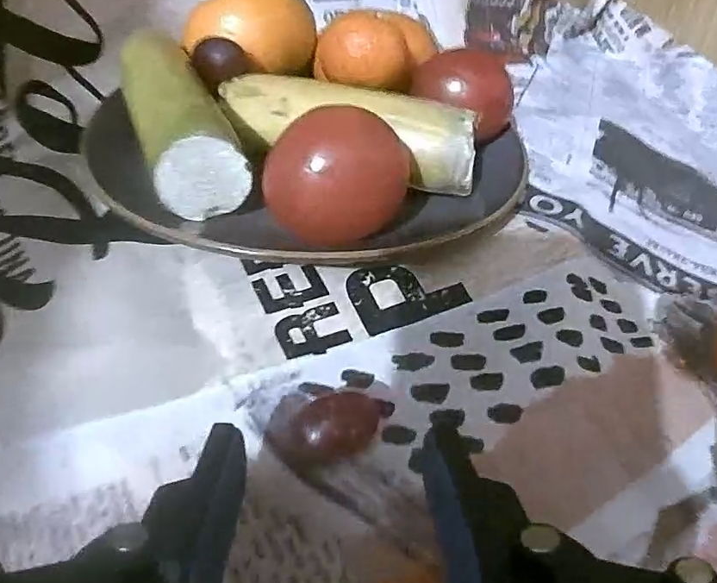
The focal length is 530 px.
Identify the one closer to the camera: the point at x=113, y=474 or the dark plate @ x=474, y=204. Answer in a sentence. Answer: Out of the point at x=113, y=474 and the dark plate @ x=474, y=204, closest to the camera is the point at x=113, y=474.
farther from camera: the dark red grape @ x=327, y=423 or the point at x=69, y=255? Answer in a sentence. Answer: Between the dark red grape @ x=327, y=423 and the point at x=69, y=255, the one lying at greater depth is the point at x=69, y=255.
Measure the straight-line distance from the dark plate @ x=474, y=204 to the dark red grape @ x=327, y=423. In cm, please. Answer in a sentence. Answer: A string stretched from the dark plate @ x=474, y=204 to the dark red grape @ x=327, y=423 would measure 10.6 cm.
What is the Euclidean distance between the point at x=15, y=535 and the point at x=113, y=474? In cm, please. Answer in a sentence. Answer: The straight-line distance between the point at x=15, y=535 and the point at x=113, y=474 is 3.5 cm.
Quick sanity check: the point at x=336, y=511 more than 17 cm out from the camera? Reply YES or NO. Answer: NO
